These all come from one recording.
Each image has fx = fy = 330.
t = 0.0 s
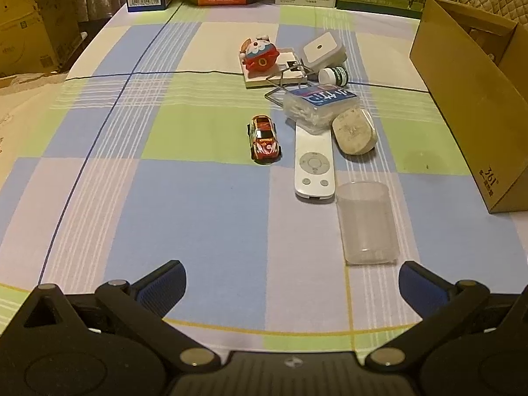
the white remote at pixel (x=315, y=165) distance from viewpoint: 33.3 centimetres
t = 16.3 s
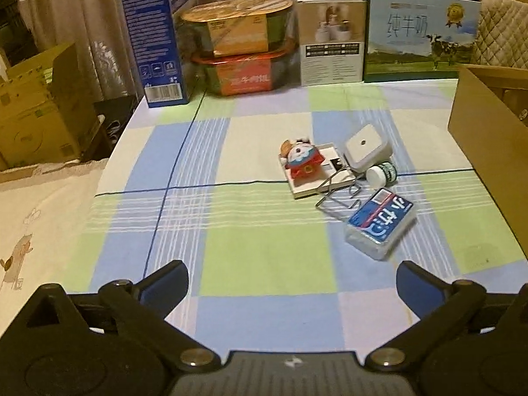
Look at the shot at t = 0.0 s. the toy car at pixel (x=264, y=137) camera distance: 34.7 centimetres
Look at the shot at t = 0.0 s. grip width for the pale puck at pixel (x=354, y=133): 4.7 centimetres
